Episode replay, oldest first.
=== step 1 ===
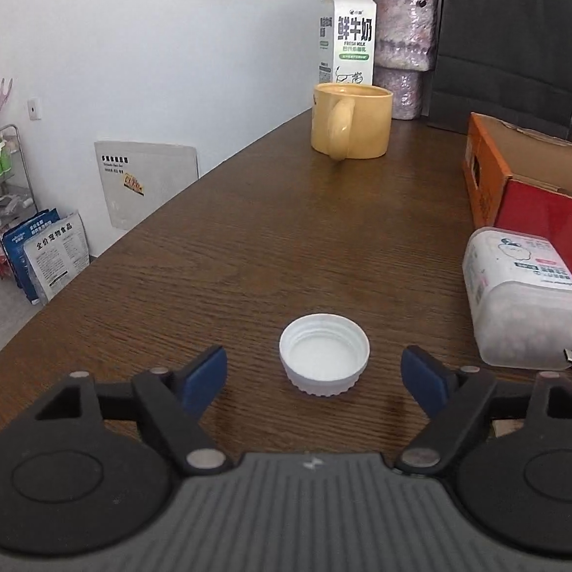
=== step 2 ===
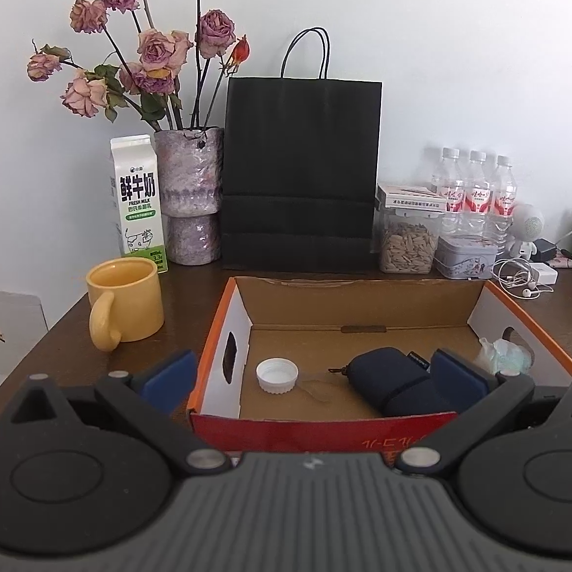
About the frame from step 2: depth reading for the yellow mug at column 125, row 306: 14.9 in
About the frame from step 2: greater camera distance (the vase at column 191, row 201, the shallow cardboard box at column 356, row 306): the vase
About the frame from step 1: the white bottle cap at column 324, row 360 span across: 1.6 in
